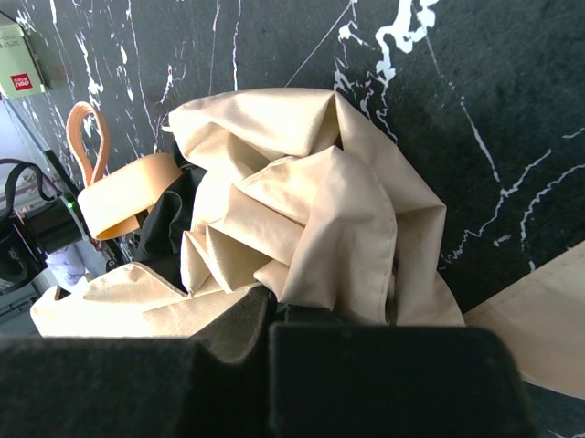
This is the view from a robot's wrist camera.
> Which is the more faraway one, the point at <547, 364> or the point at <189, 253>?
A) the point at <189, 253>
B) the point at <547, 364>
A
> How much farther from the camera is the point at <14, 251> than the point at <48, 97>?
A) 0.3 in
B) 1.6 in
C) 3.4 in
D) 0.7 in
C
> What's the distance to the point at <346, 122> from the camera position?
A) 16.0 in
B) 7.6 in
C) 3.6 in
C
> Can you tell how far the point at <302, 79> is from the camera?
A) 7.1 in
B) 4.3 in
B
